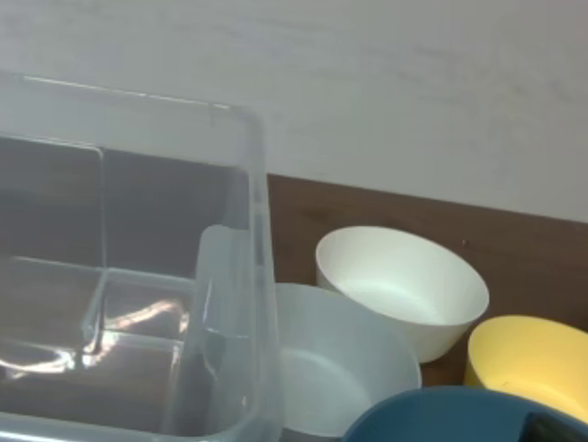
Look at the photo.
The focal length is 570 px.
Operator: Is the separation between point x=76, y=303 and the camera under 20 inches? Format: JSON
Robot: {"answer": true}
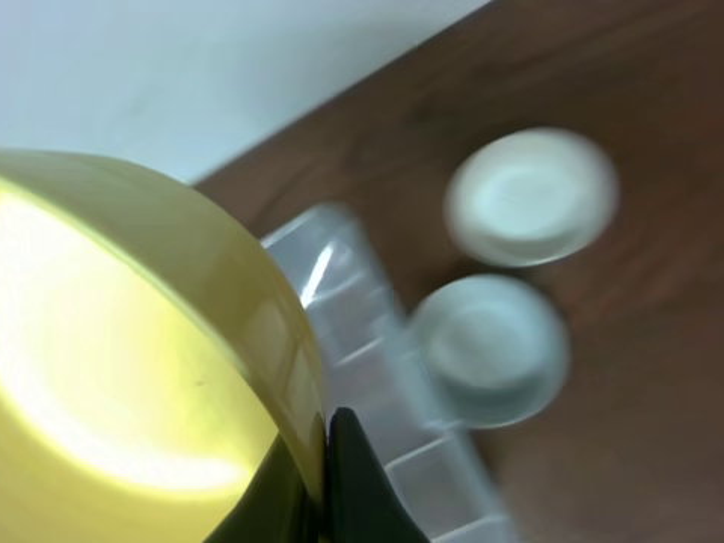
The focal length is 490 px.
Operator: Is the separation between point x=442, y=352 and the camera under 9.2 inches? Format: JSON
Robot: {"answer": false}
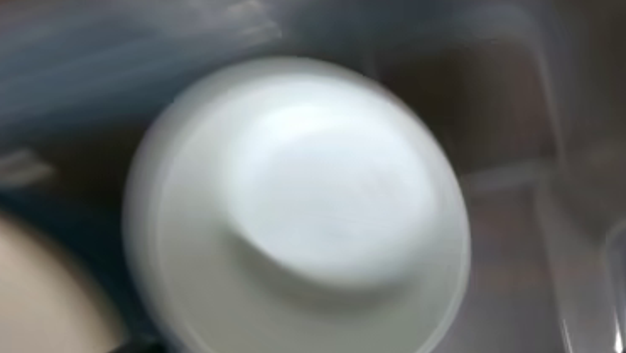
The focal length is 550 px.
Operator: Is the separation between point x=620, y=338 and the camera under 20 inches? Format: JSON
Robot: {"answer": true}
